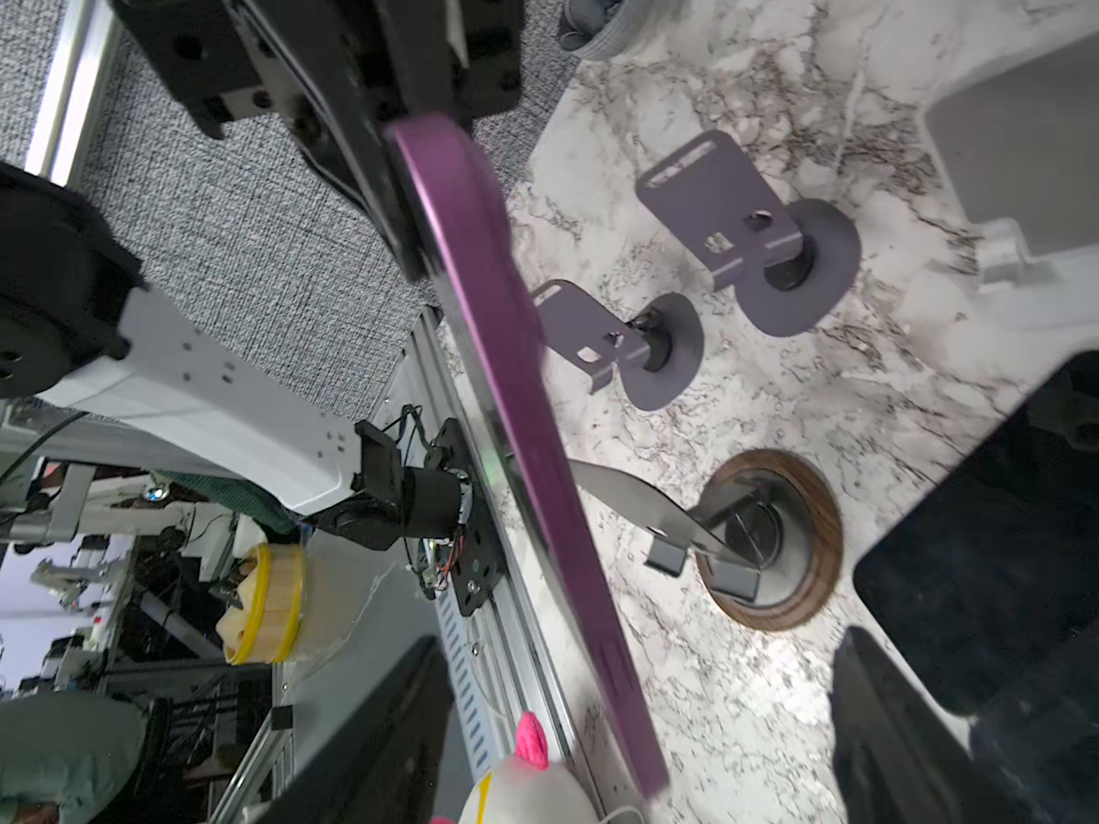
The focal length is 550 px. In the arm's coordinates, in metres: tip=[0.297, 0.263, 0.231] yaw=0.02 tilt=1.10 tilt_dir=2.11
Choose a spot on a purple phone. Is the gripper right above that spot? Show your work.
Purple phone: pixel (454, 183)
Spot straight below the gripper: (954, 635)
Offset right in the image ≈ 0.019 m, after correcting for the viewing angle (in raw pixels, the point is left of the landing spot)
Offset up in the image ≈ 0.057 m
Image right, in the arm's axes = (cos(yaw), sin(yaw)) = (cos(0.02), sin(0.02)) = (1.000, 0.020)
Image up, in the arm's axes = (-sin(yaw), cos(yaw)) = (-0.020, 1.000)
Move = offset right × image right + offset up × image up = 0.019 × (1.000, 0.020) + 0.057 × (-0.020, 1.000) = (0.018, 0.057) m
Goal = tip + move = (0.297, 0.263) + (0.018, 0.057) = (0.315, 0.320) m
Distance to move = √(0.018² + 0.057²) = 0.060 m
Lined up (within 0.02 m)? 0.060 ≥ 0.02, so no
